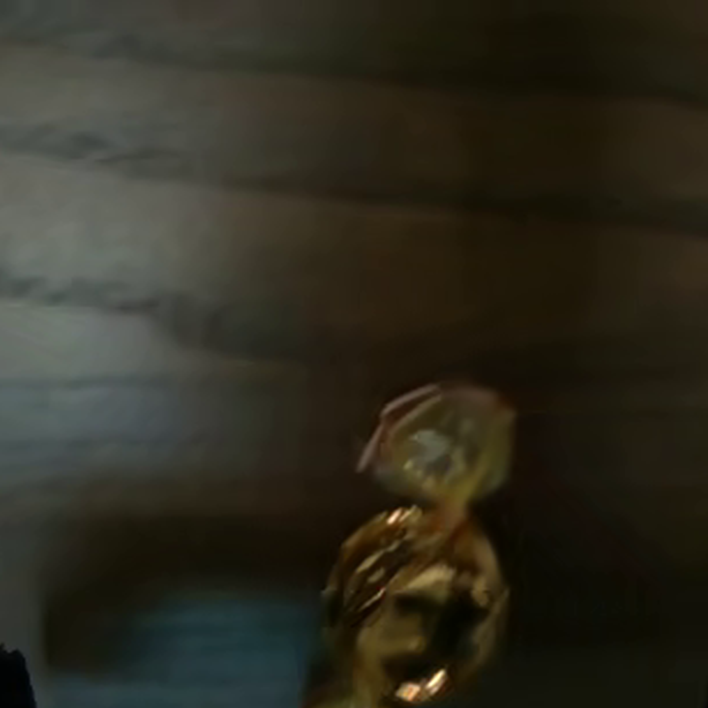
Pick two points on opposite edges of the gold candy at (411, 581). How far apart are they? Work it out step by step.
True size ≈ 2.4 cm
Opposite edges: (335, 565), (509, 602)
Size in pixels = sqrt((509 - 335)^2 + (602 - 565)^2) = 178 px
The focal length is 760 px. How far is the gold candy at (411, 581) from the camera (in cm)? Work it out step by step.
Depth = focal length * true size / size in pixels = 760 * 2.4 / 178 = 10.2 cm
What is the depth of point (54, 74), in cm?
9.2
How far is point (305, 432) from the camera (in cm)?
10.3
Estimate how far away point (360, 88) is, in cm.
9.4
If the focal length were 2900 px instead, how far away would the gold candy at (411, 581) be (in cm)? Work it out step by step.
Depth = focal length * true size / size in pixels = 2900 * 2.4 / 178 = 39.1 cm
